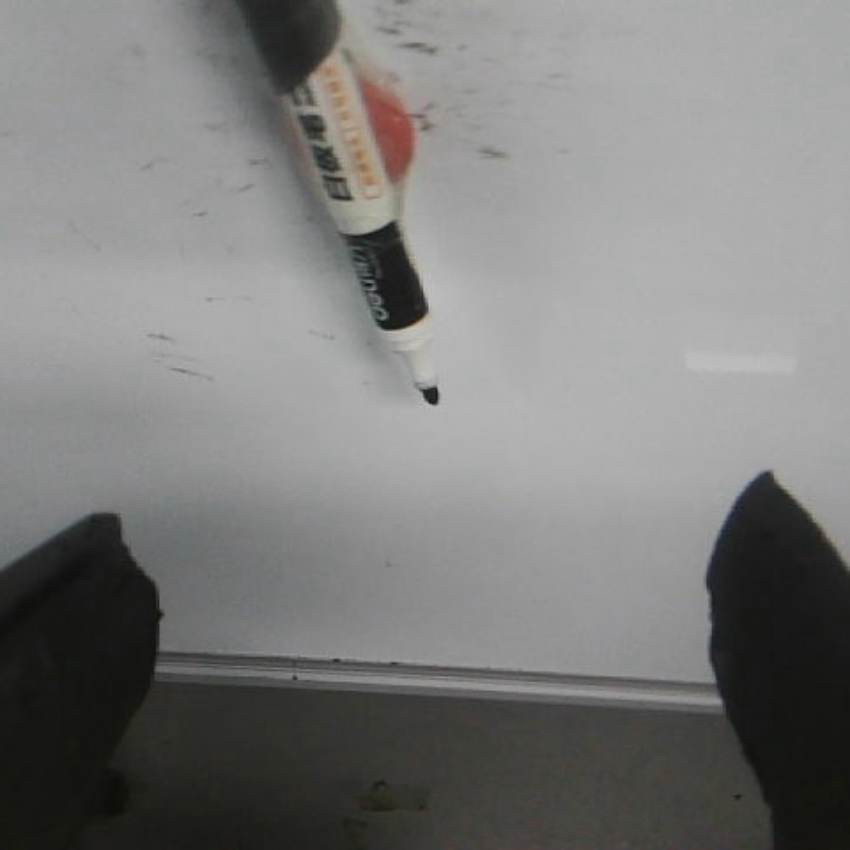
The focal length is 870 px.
gripper tip distance to the marker near (360, 213): 112 mm.
